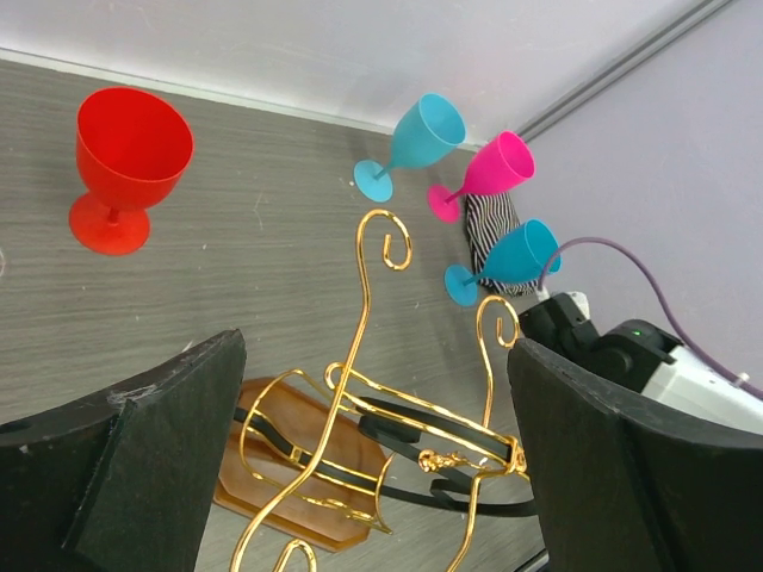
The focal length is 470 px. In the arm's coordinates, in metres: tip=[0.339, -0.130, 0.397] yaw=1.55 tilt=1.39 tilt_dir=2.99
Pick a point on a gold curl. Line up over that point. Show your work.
Gold curl: at (311, 467)
Spot straight below the gripper: (144, 457)
Offset right in the image: about 0.034 m
Offset up in the image: about -0.028 m
Image right, in the arm's axes = (cos(yaw), sin(yaw)) = (cos(1.55), sin(1.55)) = (0.021, 1.000)
Image up, in the arm's axes = (-sin(yaw), cos(yaw)) = (-1.000, 0.021)
Move = offset right * image right + offset up * image up = 0.034 * (0.021, 1.000) + (-0.028) * (-1.000, 0.021) = (0.029, 0.033) m
New position = tip + move = (0.339, -0.130) + (0.029, 0.033) = (0.368, -0.097) m
Length of the move = sqrt(0.029^2 + 0.033^2) = 0.044 m
Already lined up (within 0.02 m)? 0.044 >= 0.02, so no
